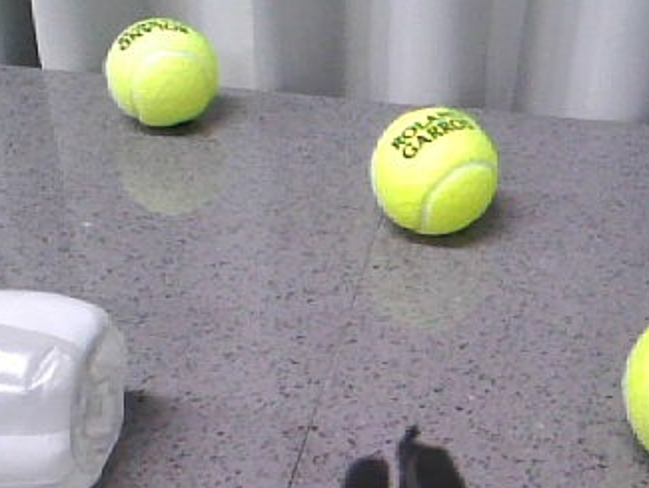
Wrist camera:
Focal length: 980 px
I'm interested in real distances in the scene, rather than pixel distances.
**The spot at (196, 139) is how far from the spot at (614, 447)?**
Roughly 34.5 centimetres in a straight line.

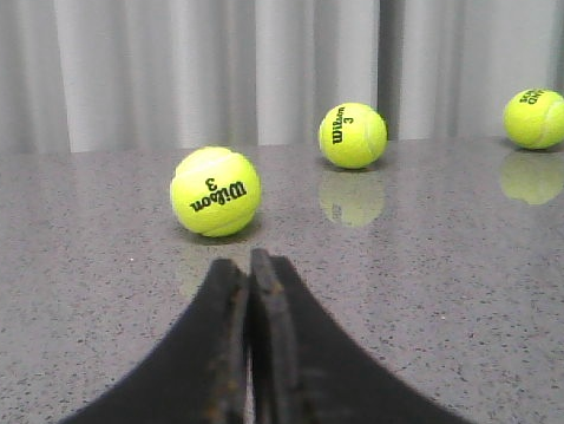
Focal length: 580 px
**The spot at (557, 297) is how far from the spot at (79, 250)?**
Roughly 31.9 centimetres in a straight line.

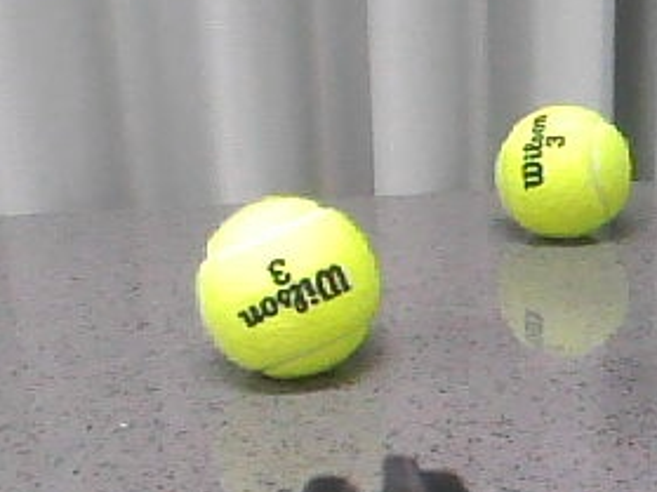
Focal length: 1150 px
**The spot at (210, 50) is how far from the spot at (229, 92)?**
Roughly 2.7 centimetres in a straight line.

